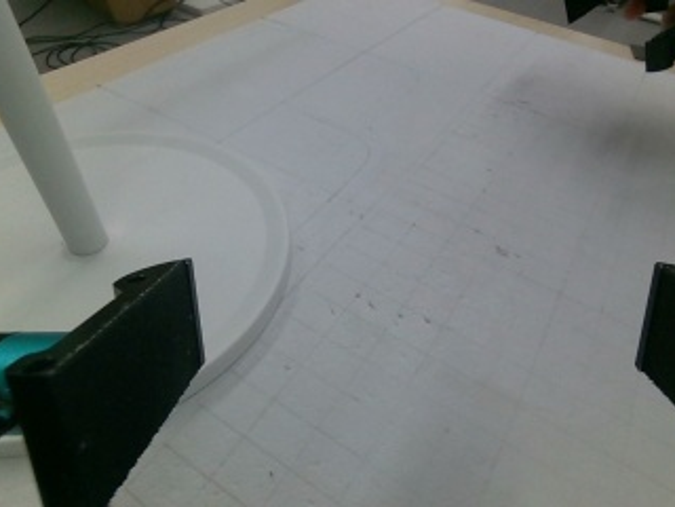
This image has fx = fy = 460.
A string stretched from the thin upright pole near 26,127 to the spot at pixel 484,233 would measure 239mm.
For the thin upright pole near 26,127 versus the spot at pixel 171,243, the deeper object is the spot at pixel 171,243.
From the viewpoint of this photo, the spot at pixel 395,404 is 204mm away.
